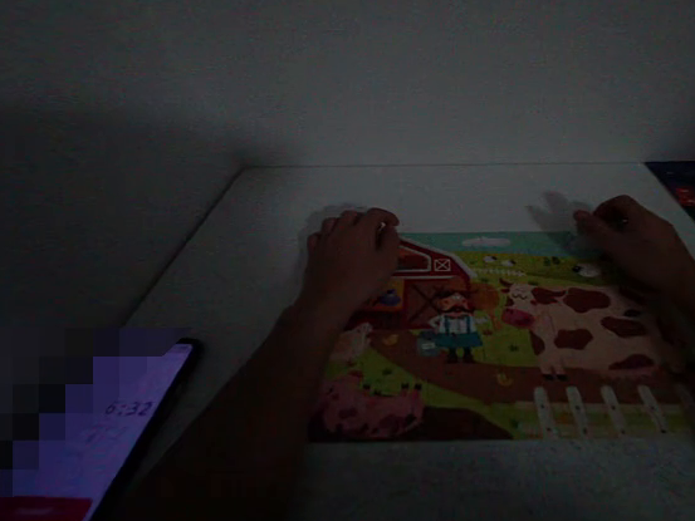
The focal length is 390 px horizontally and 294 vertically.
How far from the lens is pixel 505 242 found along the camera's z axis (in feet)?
1.30

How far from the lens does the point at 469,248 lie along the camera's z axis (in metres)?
0.40

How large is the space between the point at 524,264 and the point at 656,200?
219 millimetres

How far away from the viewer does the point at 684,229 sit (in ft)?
1.20

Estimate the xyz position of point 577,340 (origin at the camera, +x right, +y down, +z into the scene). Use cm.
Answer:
(18.8, 8.9, 31.7)

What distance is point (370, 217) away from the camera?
38.9cm

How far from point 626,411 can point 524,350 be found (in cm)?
8.2

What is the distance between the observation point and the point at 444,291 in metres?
0.37

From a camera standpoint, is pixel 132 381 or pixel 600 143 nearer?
pixel 132 381

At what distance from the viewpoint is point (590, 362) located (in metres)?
0.30

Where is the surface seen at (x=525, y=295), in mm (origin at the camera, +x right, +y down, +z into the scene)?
(162, 45, 352)

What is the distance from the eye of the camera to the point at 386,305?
0.38 meters

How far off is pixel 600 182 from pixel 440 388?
38.1cm

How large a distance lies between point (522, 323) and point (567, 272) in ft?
0.28

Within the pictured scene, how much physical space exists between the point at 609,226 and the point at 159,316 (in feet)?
1.40

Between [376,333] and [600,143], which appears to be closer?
[376,333]

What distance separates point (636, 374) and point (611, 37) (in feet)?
1.73

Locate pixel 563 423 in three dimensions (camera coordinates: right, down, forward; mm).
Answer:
(151, 148, 285)

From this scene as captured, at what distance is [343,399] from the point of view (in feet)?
1.09

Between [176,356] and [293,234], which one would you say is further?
[293,234]

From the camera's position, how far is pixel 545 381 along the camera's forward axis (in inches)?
11.95
